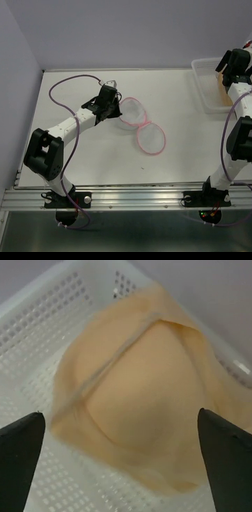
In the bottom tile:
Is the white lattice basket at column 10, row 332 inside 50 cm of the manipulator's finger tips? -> yes
